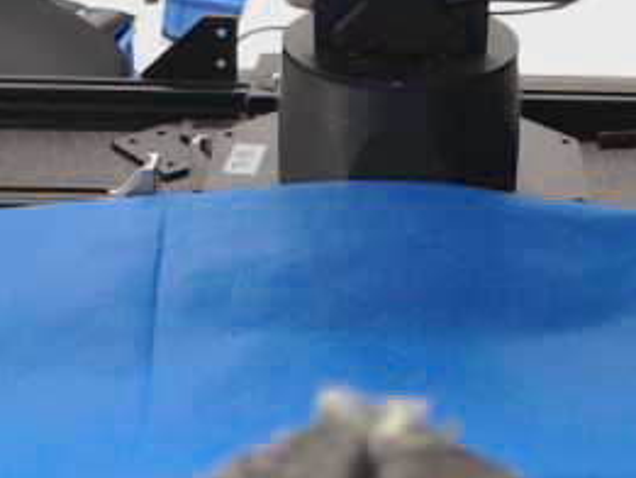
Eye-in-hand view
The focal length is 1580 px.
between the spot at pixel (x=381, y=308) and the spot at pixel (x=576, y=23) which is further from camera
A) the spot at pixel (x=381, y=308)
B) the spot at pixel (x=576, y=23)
B
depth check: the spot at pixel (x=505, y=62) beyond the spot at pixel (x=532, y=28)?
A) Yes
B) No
B
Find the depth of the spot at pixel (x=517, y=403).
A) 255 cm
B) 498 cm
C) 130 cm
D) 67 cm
D
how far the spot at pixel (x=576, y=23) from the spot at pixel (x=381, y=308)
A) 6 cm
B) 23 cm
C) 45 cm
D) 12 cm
C
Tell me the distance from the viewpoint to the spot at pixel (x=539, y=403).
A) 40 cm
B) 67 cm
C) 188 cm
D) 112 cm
B
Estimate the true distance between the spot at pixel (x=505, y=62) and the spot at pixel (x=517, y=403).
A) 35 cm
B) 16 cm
B
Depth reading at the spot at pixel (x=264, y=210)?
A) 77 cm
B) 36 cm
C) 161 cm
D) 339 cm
A
